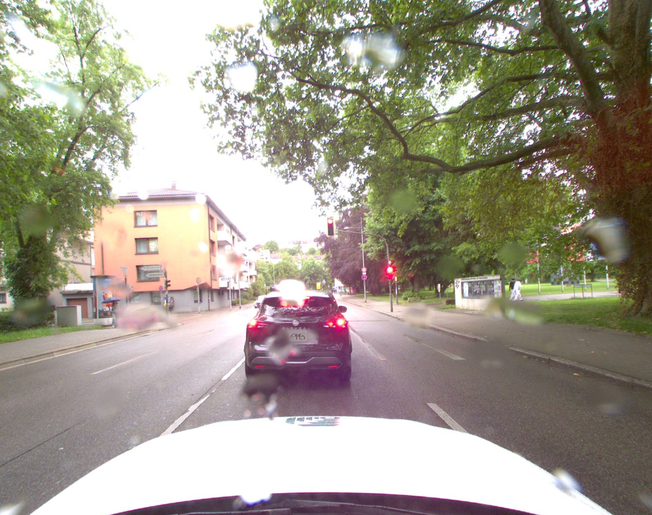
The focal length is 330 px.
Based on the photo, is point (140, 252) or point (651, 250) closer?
point (651, 250)

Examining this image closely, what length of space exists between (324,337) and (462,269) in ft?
96.8

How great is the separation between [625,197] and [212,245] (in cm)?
3554

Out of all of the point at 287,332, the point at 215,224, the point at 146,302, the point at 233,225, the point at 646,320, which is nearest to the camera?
the point at 287,332

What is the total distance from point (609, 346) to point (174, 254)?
33774 millimetres

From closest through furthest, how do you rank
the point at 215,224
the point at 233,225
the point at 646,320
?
the point at 646,320 < the point at 215,224 < the point at 233,225

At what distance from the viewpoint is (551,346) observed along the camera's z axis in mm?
7940

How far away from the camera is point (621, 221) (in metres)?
9.37

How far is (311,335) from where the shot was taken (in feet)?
16.9

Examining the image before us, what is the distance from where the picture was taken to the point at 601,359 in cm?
644

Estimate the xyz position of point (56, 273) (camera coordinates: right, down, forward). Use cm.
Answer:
(-1358, 77, 1592)

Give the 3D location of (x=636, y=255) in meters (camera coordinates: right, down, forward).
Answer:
(9.36, 0.00, 10.64)

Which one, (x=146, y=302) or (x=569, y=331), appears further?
(x=146, y=302)

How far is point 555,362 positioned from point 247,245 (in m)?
61.0

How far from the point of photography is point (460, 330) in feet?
39.1

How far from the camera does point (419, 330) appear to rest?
12897 mm

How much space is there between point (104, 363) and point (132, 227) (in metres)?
29.5

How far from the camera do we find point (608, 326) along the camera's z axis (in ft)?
30.8

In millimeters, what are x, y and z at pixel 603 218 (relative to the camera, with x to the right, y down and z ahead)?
(7815, -1045, 9990)

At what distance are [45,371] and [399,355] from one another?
834 cm

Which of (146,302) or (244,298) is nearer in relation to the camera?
(146,302)

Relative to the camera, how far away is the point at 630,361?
6.13m

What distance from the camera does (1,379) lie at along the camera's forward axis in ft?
21.6
